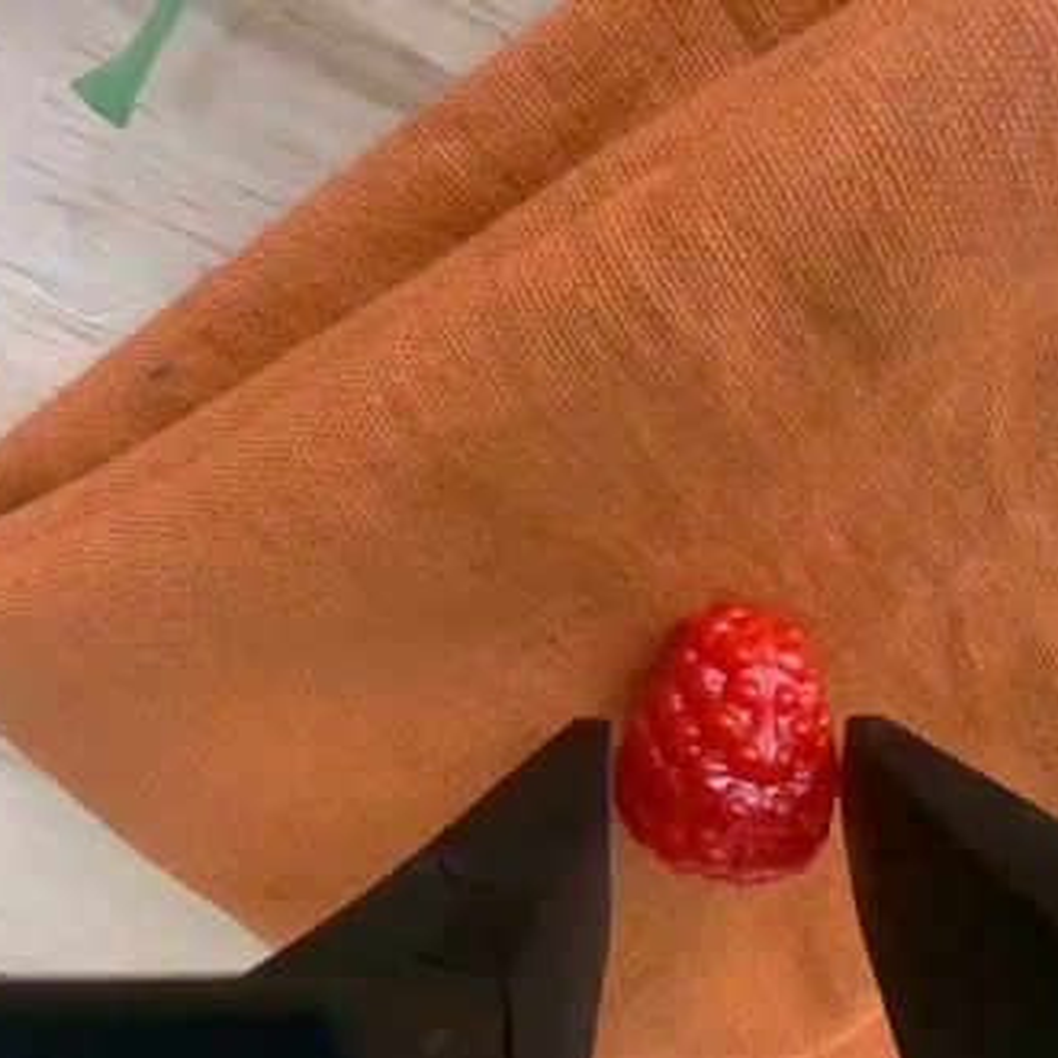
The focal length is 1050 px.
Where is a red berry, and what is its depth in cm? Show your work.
Position in the image: (728, 747)
Endpoints: (713, 876), (752, 605)
Apparent size = √((752 - 713)² + (876 - 605)²) = 274 px
Physical size ≈ 2.7 cm
Distance = focal length · physical size / apparent size = 1050 · 2.7 / 274 = 10.3 cm
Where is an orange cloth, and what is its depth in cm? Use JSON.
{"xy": [1046, 419], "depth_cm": 9.5}
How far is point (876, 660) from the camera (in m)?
0.107
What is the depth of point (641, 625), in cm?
10.8
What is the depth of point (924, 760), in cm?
9.2
